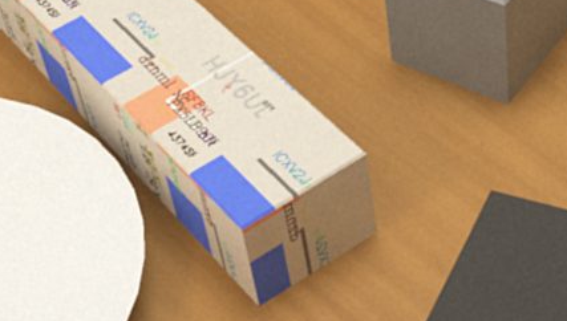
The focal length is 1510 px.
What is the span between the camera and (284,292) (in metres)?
0.470

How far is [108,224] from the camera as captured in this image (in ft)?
1.579

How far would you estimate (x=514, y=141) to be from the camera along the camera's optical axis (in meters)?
0.502

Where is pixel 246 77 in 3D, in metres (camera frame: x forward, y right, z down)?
(0.485, -0.012, -0.027)

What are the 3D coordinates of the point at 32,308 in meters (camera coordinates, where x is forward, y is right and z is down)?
(0.474, -0.078, 0.046)

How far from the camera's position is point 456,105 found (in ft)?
1.696

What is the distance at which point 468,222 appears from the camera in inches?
18.90

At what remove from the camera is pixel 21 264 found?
487mm

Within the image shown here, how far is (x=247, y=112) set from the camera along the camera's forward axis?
1.554 feet

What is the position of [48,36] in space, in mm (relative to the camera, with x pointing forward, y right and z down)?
(520, -80, -42)

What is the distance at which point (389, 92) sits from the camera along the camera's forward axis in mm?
526

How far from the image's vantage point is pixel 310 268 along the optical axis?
0.471 metres
